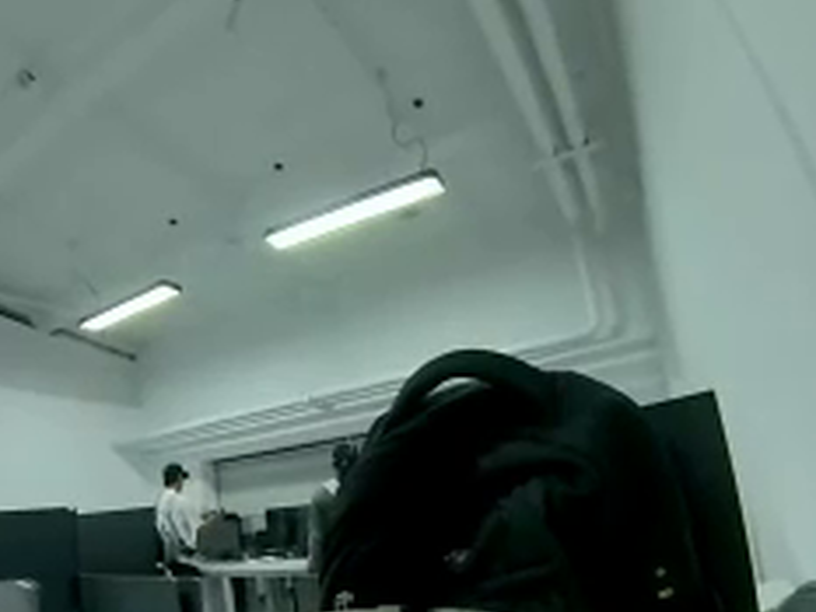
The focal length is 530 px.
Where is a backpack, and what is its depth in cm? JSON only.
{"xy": [509, 487], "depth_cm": 40.7}
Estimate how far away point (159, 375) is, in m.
4.921
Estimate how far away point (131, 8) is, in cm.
194.0
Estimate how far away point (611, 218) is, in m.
3.260
